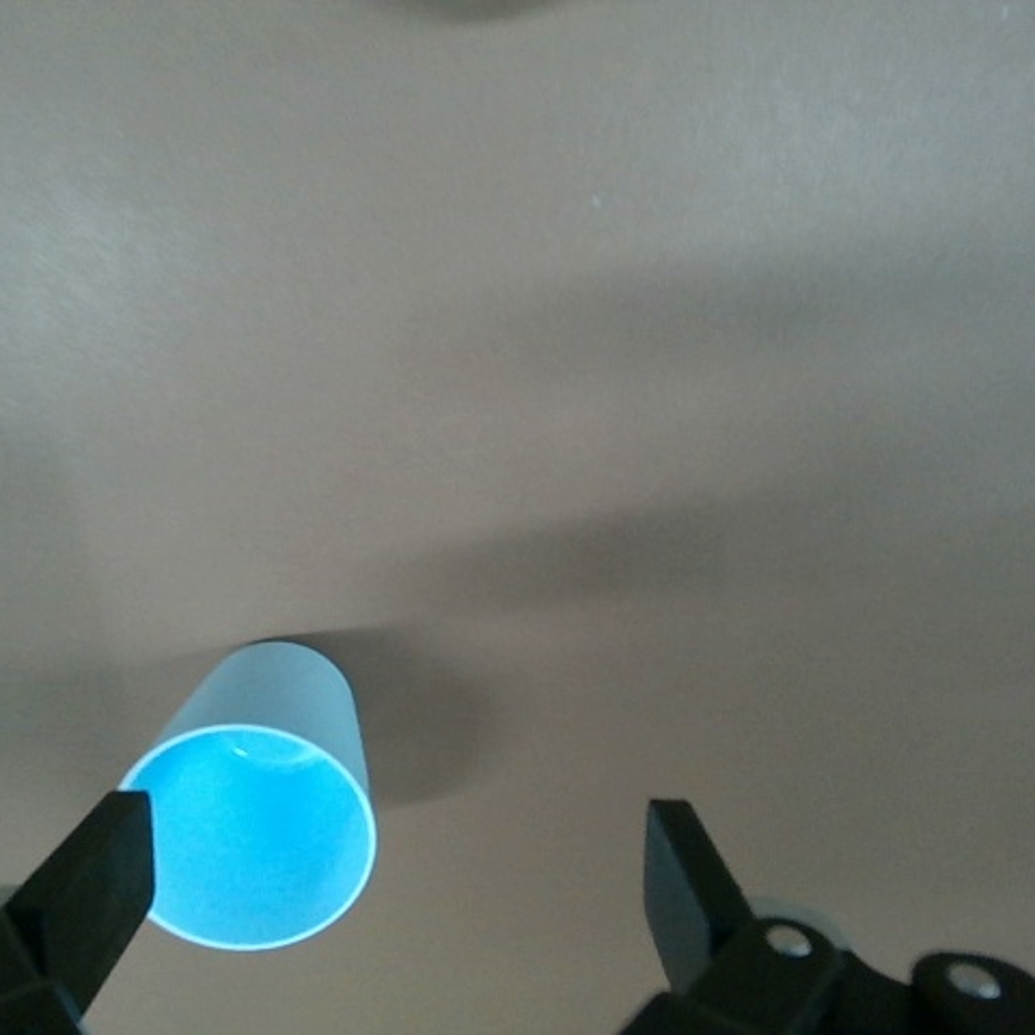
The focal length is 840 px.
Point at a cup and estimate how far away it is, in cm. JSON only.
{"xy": [257, 785], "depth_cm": 31.1}
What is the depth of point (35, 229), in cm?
27.1
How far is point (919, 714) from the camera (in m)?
0.342
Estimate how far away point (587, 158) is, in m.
0.275
